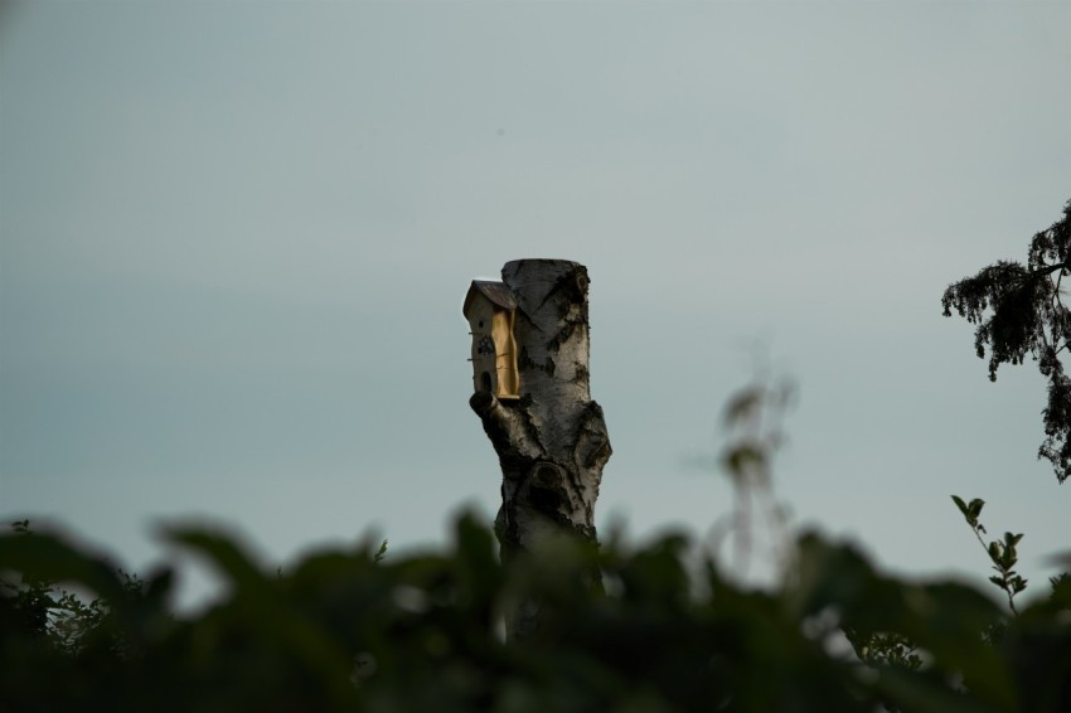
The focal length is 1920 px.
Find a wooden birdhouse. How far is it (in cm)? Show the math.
Location: (493, 339)
Edge pixels: (484, 280), (500, 398)
Size in the image = sqrt((500 - 484)^2 + (398 - 280)^2) = 119 px
True size ≈ 29.8 cm
Depth = focal length * true size / size in the image = 1920 * 29.8 / 119 = 480.8 cm
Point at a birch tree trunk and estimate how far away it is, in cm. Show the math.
Location: (544, 418)
Edge pixels: (526, 634), (552, 260)
Size in the image = sqrt((552 - 526)^2 + (634 - 260)^2) = 375 px
True size ≈ 89.6 cm
Depth = focal length * true size / size in the image = 1920 * 89.6 / 375 = 458.8 cm
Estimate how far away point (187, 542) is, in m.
2.03
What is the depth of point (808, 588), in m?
2.08
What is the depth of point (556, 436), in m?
4.57
